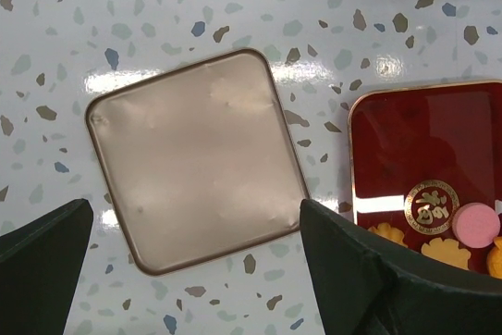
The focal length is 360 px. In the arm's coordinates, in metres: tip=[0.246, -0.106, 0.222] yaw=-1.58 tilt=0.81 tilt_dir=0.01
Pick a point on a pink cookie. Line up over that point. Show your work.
Pink cookie: at (476, 220)
Where the gripper would land: (207, 164)
Offset right in the image ~ 0.266 m
Offset up in the image ~ -0.055 m
Image right, in the arm's axes = (cos(yaw), sin(yaw)) = (cos(-1.58), sin(-1.58)) = (-0.009, -1.000)
Image up, in the arm's axes = (-sin(yaw), cos(yaw)) = (1.000, -0.009)
Move = offset right * image right + offset up * image up = 0.266 * (-0.009, -1.000) + (-0.055) * (1.000, -0.009) = (-0.057, -0.266) m
Target = tip + move = (0.246, -0.106) + (-0.057, -0.266) = (0.189, -0.372) m
Distance to move = sqrt((-0.057)**2 + (-0.266)**2) = 0.272 m
Lined up before moving (within 0.02 m)? 0.272 >= 0.02, so no
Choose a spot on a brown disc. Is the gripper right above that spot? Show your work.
Brown disc: at (432, 206)
Where the gripper would land: (207, 164)
Offset right in the image ~ 0.224 m
Offset up in the image ~ -0.042 m
Image right, in the arm's axes = (cos(yaw), sin(yaw)) = (cos(-1.58), sin(-1.58)) = (-0.009, -1.000)
Image up, in the arm's axes = (-sin(yaw), cos(yaw)) = (1.000, -0.009)
Move = offset right * image right + offset up * image up = 0.224 * (-0.009, -1.000) + (-0.042) * (1.000, -0.009) = (-0.044, -0.224) m
Target = tip + move = (0.246, -0.106) + (-0.044, -0.224) = (0.202, -0.330) m
Distance to move = sqrt((-0.044)**2 + (-0.224)**2) = 0.228 m
Lined up (within 0.02 m)? 0.228 >= 0.02, so no
